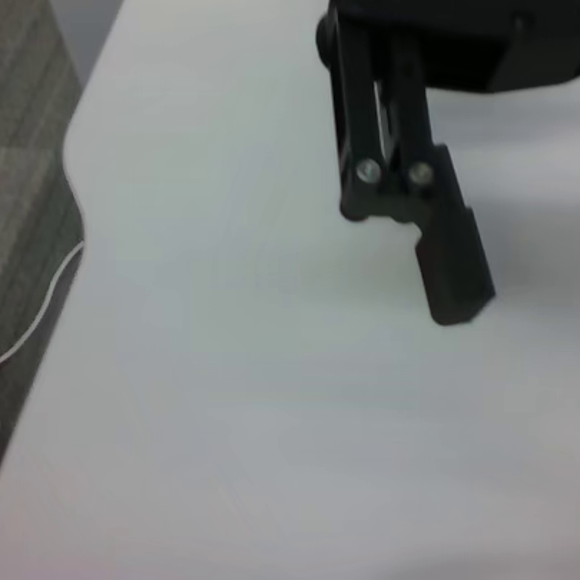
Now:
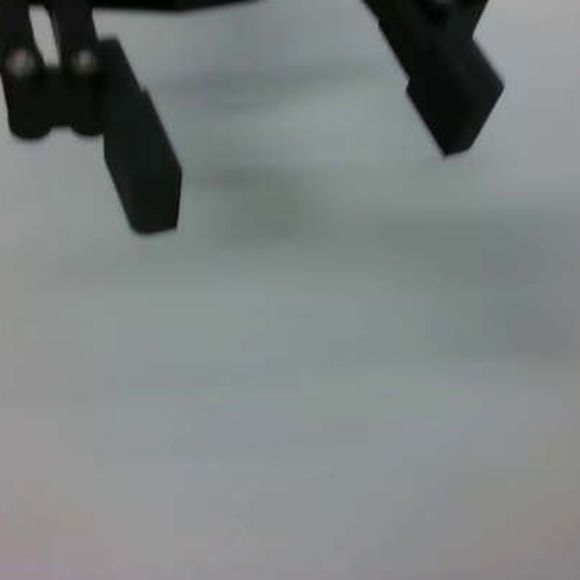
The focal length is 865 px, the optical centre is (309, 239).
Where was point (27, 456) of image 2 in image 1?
[217, 507]
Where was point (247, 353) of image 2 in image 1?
[436, 436]
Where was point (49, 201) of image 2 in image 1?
[248, 242]
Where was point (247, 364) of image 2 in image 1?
[435, 448]
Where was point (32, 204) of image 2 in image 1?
[231, 243]
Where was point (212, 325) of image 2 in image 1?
[402, 400]
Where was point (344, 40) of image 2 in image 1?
[553, 108]
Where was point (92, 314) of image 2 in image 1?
[284, 368]
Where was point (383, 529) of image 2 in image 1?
out of view
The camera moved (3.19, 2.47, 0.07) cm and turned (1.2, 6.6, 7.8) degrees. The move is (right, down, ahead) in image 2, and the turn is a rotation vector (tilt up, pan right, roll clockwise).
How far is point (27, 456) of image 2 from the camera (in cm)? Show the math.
Match in image 1: (217, 507)
Lens distortion: small
With the camera's turn undone = (217, 507) rotated by (-1.2, -6.6, -7.8) degrees = (154, 549)
Shift in x = 154 - 27 = 127 px
Pixels from centre = 154 - 309 = -155 px
Depth = (focal length * move right - pixels from centre * move ahead) / shift = (865 * 3.19 - (-155) * 0.07) / 127 = (2759.35 - (-10.85)) / 127 = 2770.2 / 127 = 21.8 cm
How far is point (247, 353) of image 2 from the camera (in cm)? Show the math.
Match in image 1: (436, 436)
Lens distortion: small
With the camera's turn undone = (436, 436) rotated by (-1.2, -6.6, -7.8) degrees = (363, 440)
Shift in x = 363 - 247 = 116 px
Pixels from centre = 363 - 309 = 54 px
Depth = (focal length * move right - pixels from centre * move ahead) / shift = (865 * 3.19 - 54 * 0.07) / 116 = (2759.35 - 3.78) / 116 = 2755.57 / 116 = 23.8 cm
